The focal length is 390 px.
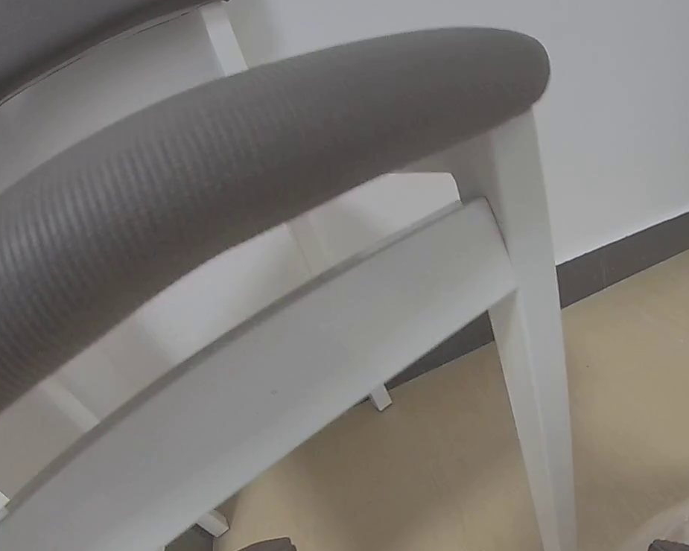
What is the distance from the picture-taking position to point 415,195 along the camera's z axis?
543 mm

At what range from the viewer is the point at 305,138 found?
0.079 m

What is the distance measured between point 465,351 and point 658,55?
2.047ft

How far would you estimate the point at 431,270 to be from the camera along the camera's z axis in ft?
0.418

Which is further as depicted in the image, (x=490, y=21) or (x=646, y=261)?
(x=646, y=261)

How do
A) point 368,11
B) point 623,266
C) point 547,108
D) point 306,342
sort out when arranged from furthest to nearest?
point 623,266, point 547,108, point 368,11, point 306,342

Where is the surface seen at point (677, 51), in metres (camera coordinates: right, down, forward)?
(0.525, -0.434, 0.471)

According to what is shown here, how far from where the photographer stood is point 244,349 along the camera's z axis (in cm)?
10.8

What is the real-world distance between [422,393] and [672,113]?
682mm

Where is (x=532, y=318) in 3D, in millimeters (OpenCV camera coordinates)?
(80, 17, 151)

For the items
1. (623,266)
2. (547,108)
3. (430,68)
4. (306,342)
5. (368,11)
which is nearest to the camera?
(430,68)

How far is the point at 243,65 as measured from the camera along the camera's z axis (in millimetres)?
412

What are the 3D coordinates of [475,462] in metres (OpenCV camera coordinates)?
(0.163, 0.243, 0.441)

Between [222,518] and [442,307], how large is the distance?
1.922ft

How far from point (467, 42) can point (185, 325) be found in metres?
0.551

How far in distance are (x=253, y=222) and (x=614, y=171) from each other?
0.684 metres

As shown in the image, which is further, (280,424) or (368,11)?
(368,11)

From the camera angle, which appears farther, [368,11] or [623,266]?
[623,266]

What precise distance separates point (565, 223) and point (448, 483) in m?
0.463

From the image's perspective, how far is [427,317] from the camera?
130 millimetres

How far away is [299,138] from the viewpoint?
7.9 cm

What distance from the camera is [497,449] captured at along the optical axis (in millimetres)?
445

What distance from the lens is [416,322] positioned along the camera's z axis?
0.128 metres
